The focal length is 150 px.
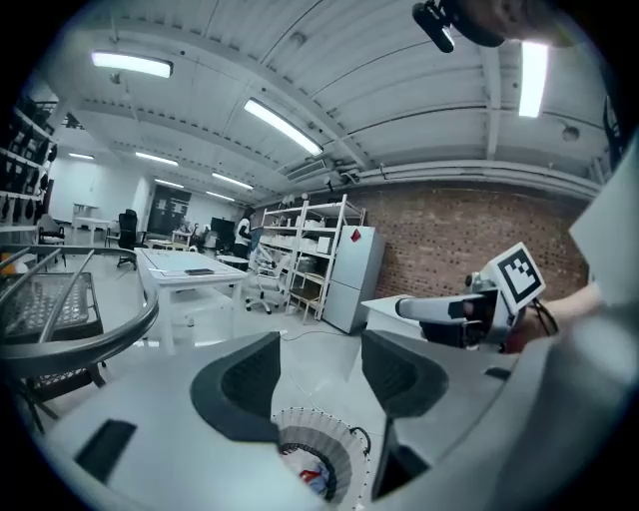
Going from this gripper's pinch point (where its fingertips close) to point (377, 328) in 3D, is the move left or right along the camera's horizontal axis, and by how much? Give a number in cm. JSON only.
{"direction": "right", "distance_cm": 40.8}

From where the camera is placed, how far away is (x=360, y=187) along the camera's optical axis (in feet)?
9.515

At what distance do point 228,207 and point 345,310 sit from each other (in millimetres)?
5540

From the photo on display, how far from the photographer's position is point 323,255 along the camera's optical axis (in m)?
2.438

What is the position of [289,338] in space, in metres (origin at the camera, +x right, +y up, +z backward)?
(-0.392, -0.956, -1.628)

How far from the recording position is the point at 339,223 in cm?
228.2

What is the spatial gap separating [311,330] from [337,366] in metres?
0.697

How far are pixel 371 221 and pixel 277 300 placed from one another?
2.326 metres

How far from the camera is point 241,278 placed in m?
0.968

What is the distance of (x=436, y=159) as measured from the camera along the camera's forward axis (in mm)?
1824

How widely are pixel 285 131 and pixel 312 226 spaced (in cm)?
163.0

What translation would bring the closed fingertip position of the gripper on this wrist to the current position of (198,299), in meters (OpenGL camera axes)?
(-0.834, -0.226, -0.705)

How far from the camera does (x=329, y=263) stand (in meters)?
2.301

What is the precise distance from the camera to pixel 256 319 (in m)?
1.844

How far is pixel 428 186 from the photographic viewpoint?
1.969 m

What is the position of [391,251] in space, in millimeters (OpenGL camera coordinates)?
(1138, 115, -2329)

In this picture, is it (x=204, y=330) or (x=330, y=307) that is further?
(x=330, y=307)

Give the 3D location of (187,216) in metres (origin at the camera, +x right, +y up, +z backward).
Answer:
(-4.795, 1.495, -4.171)

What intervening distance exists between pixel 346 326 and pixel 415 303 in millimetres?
2082

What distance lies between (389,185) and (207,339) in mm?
3433

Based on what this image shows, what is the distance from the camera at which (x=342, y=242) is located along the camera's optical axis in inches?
88.16

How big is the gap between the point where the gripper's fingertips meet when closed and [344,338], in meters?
2.085

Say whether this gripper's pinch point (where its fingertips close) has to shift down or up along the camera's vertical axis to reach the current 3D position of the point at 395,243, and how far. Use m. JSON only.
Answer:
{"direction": "up", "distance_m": 0.298}

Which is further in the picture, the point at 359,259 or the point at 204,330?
the point at 359,259

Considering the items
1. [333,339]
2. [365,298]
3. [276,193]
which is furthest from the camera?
[276,193]

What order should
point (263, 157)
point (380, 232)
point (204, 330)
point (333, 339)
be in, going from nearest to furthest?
point (204, 330) < point (333, 339) < point (380, 232) < point (263, 157)

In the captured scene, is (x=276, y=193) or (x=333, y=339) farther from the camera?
(x=276, y=193)
